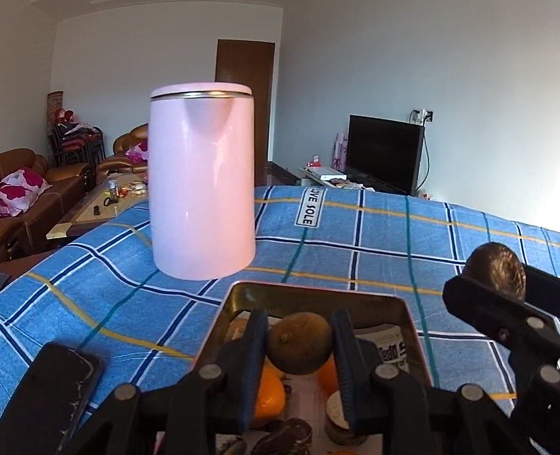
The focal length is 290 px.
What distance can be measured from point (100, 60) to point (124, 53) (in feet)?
1.267

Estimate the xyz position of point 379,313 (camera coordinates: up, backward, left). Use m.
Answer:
(-0.075, -0.232, -0.088)

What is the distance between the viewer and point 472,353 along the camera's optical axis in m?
0.207

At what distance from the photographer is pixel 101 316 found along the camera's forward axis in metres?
0.236

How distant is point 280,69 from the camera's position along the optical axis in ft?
12.653

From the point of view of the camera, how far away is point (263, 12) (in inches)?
137.75

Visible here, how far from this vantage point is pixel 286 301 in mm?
244

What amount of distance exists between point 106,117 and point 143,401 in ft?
14.421

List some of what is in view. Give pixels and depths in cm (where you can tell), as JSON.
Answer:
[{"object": "dark round fruit", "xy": [496, 271], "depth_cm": 9.7}, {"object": "pink kettle", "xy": [202, 181], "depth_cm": 28.4}, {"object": "checked cloth", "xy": [354, 244], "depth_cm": 39.7}, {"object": "phone", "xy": [44, 412]}, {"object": "tray", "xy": [400, 306], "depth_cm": 21.8}, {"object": "brownish-green citrus", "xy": [300, 343], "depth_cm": 9.8}]

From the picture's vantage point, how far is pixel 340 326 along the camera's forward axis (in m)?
0.102

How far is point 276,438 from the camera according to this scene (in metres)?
0.119

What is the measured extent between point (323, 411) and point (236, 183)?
0.787 feet

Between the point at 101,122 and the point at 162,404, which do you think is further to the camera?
the point at 101,122

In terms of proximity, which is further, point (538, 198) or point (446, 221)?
point (538, 198)

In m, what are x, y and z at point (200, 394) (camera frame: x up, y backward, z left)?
(-0.045, -0.066, 0.022)

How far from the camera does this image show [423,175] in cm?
163.8

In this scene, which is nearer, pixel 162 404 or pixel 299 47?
pixel 162 404

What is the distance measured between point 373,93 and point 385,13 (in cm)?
72.8
